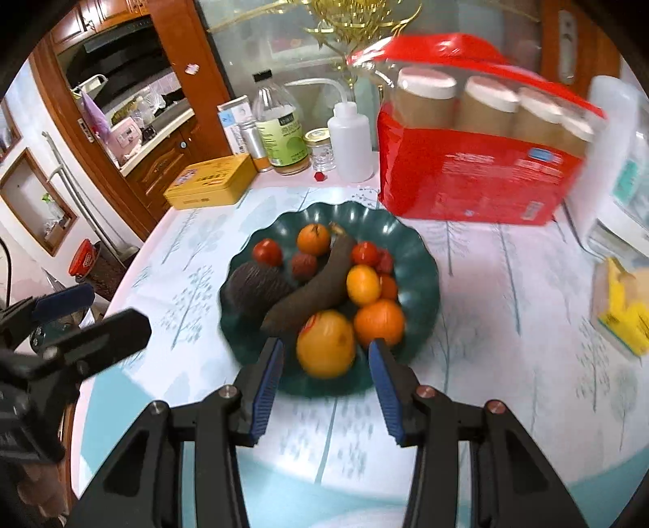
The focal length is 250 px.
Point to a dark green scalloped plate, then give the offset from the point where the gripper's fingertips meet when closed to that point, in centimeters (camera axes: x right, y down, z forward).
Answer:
(422, 260), offset (10.1, -5.6, 11.8)

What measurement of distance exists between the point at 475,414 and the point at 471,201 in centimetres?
26.5

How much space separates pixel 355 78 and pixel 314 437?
52.9 centimetres

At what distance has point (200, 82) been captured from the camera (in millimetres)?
344

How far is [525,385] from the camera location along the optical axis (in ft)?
0.567

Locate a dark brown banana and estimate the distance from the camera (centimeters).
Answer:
(316, 291), 22.3 centimeters

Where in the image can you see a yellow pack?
(625, 321)

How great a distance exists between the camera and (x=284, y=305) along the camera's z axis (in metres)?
0.213

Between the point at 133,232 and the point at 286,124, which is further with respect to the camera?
the point at 133,232

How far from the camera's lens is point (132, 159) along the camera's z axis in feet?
2.674

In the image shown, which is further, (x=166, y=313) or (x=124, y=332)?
(x=166, y=313)

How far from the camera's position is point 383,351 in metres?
0.105

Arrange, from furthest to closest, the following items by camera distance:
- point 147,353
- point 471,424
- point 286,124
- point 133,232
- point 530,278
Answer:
point 133,232, point 286,124, point 147,353, point 530,278, point 471,424

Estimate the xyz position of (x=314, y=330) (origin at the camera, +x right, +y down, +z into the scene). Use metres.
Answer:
(-0.009, 0.041, 0.196)

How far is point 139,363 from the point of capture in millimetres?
264

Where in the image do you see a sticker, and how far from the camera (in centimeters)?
(310, 323), 20.5 centimeters

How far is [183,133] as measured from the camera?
1076 mm

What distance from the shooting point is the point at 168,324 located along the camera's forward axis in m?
0.290

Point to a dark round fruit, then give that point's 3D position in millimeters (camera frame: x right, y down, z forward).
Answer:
(252, 286), at (-69, 7, 225)

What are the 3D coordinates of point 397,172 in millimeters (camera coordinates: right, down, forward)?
(79, -118, 246)

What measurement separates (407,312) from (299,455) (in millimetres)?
172

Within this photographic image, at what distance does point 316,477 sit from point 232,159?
501 millimetres
